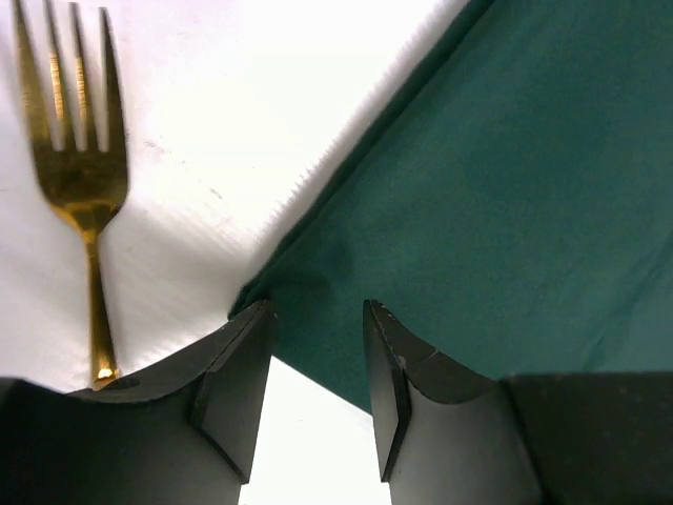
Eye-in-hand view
What's the distance to pixel (636,489) from the camera position? I need it in centimetres.

2.9 centimeters

Camera distance of the gold fork at (79,158)? I need it in centimetres.

11.1 centimeters

Tell me how far into the scene pixel (353,323) sits, measured from the camera. I need it in centimetres.

17.4 centimeters

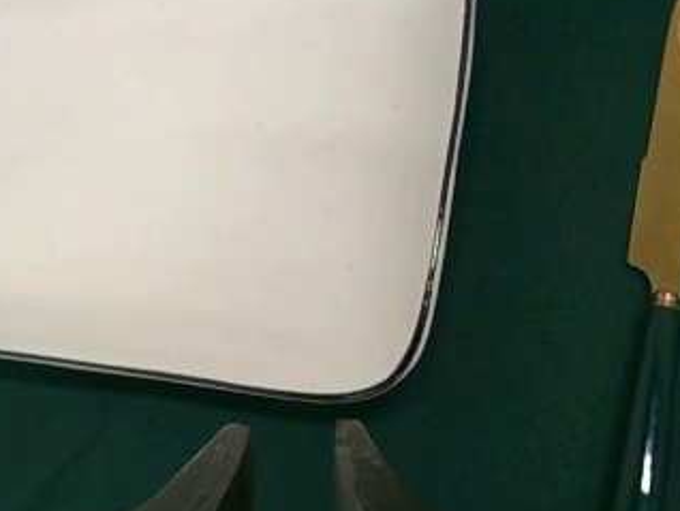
What's the distance to the gold knife at (676,114) from the camera position? I need it in centimetres.

24.6 centimeters

Camera distance of pixel (480,65)? I need it in centimetres.

27.1 centimeters

Tell me how far into the scene pixel (599,439) sits, measured from the camera. I need it in centimetres.

22.7 centimeters

